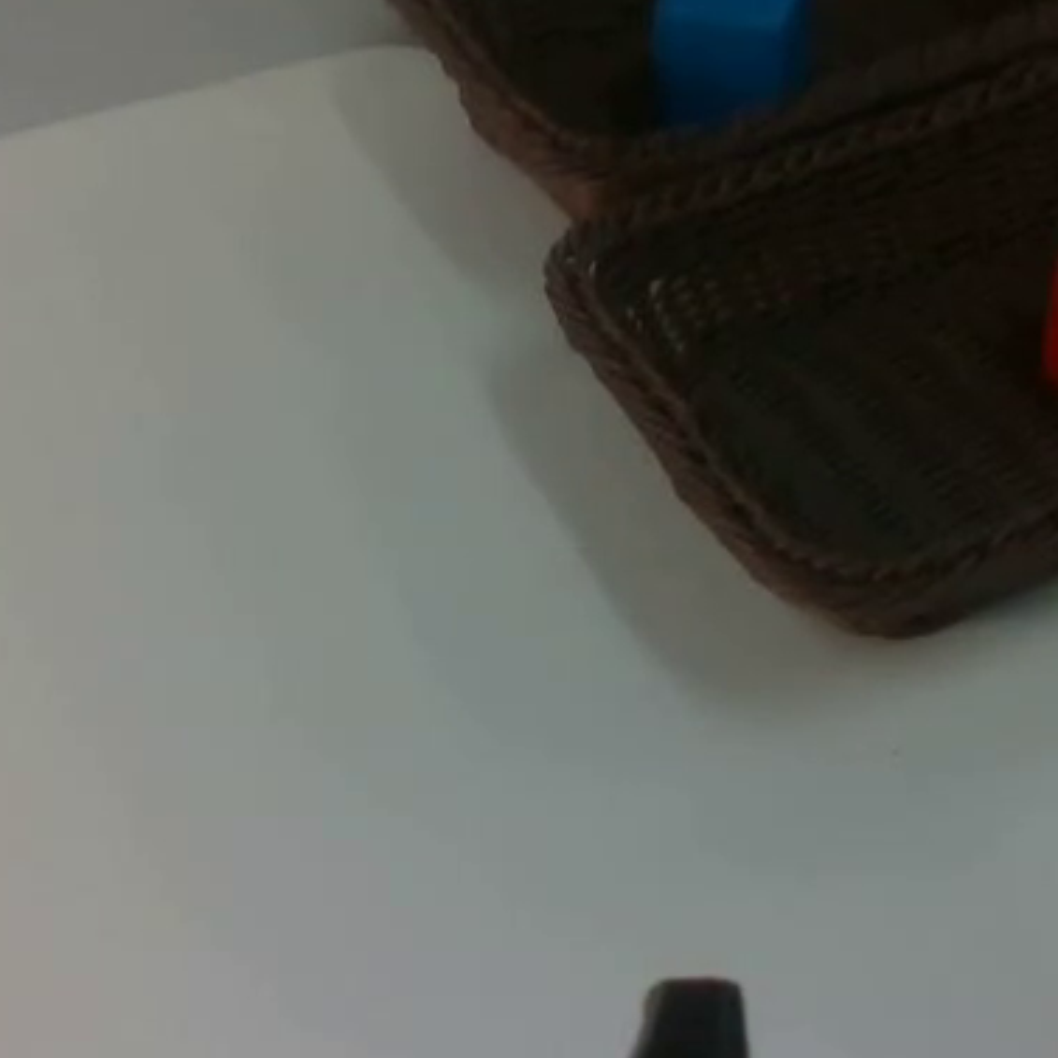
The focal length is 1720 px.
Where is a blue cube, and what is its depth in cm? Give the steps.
Location: (728, 32)
Edges: (652, 32), (806, 37)
Size in the image = √((806 - 652)² + (37 - 32)²) = 154 px
Actual size ≈ 5.7 cm
Depth = focal length · actual size / size in the image = 1720 · 5.7 / 154 = 63.7 cm
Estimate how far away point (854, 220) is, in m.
0.595
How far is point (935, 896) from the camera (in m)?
0.464
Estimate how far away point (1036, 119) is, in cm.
60.6
